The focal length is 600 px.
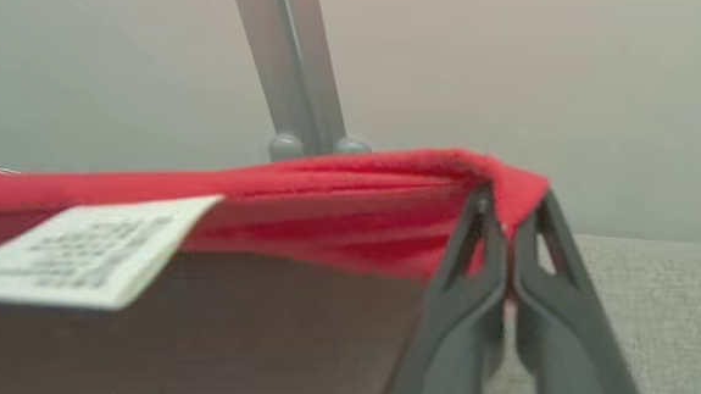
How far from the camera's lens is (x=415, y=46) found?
510 mm

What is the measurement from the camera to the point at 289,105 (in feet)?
1.939

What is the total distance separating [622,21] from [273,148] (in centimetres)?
34.6

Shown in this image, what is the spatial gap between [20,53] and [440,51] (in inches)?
16.38

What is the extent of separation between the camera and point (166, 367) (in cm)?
26.0

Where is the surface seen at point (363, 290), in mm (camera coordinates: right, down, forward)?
(7, 42, 279)

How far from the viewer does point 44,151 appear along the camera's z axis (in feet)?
2.396

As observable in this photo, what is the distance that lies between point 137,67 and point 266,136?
0.133 meters

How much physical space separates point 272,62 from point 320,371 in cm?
37.8

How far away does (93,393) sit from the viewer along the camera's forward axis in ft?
0.838

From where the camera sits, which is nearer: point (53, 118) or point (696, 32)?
point (696, 32)

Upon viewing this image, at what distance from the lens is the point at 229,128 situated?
63.1 centimetres

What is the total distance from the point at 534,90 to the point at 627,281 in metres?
0.274

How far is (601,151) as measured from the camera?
1.683 feet

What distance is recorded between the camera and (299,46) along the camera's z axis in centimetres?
54.9

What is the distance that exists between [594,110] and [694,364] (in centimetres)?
31.9

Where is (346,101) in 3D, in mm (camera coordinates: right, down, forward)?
(-2, -87, 567)

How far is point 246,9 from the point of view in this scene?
541 millimetres

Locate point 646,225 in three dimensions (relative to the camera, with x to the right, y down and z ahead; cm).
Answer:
(28.5, 3.0, 54.3)
